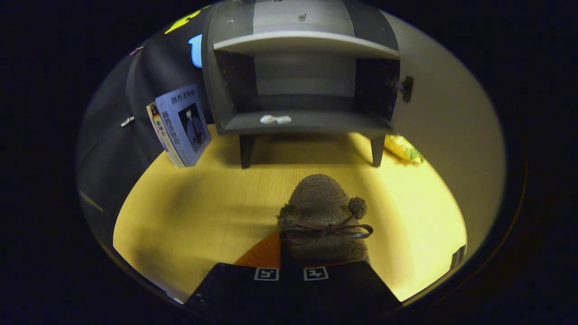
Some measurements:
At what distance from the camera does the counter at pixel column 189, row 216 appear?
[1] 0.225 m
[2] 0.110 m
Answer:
[1]
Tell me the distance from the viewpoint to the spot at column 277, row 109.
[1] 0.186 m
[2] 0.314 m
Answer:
[2]
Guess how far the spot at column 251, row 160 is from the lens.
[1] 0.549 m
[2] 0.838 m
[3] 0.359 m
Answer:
[3]
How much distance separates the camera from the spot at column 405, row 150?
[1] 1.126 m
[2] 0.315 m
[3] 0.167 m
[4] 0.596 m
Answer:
[2]
